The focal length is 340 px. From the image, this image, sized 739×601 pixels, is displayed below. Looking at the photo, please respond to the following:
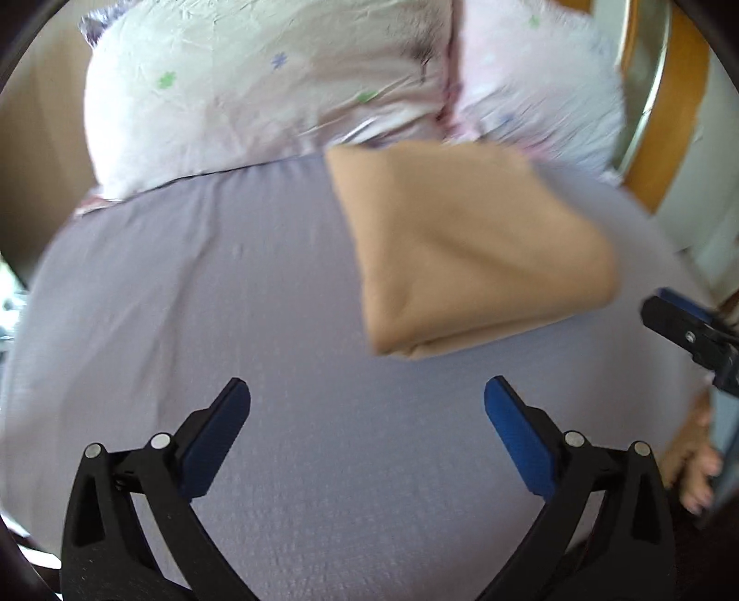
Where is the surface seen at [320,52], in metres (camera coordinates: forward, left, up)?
(0.286, 0.052, 0.314)

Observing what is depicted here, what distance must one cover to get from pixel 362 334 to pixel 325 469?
0.287ft

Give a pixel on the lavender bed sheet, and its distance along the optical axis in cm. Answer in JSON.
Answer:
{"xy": [230, 301], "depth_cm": 21.0}

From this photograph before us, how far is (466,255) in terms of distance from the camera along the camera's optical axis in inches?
7.06

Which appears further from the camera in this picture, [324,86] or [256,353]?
[324,86]

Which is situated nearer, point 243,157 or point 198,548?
point 198,548

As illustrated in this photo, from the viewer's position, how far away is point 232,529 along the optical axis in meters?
0.117

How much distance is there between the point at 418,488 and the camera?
0.454 ft

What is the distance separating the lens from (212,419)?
0.080m

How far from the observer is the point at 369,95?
343 millimetres

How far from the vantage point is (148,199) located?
0.325m

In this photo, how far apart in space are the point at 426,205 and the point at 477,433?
149 mm

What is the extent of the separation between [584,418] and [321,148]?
41.3 cm

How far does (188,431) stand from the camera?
0.072m

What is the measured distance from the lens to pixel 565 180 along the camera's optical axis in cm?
42.3

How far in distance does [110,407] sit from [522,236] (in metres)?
0.307

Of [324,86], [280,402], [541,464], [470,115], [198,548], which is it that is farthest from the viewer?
[470,115]

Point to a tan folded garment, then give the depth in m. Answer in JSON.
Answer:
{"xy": [467, 244], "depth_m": 0.185}

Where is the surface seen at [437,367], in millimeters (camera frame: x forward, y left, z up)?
(184, -45, -36)
